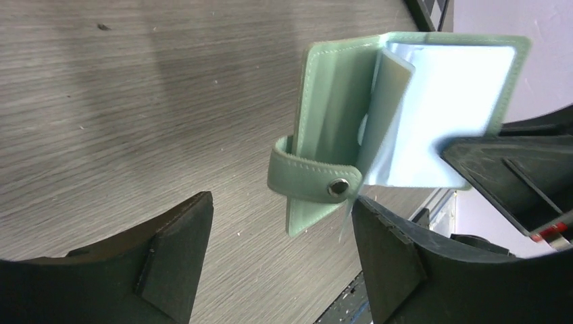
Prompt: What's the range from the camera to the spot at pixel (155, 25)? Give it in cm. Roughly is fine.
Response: The camera is 19 centimeters from the spot at pixel (155, 25).

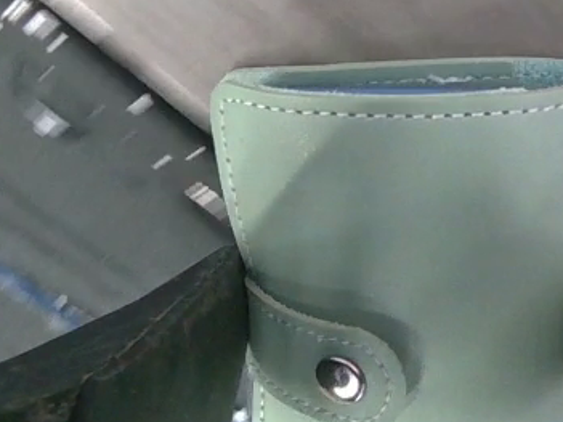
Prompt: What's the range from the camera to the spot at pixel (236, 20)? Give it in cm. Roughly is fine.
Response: The camera is 14 centimeters from the spot at pixel (236, 20).

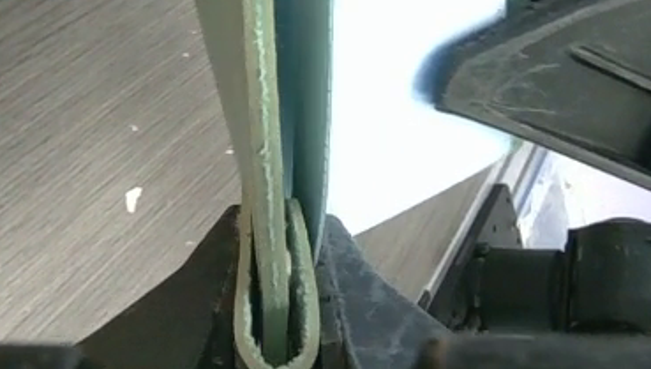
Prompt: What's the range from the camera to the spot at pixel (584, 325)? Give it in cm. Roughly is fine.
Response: The camera is 50 centimeters from the spot at pixel (584, 325).

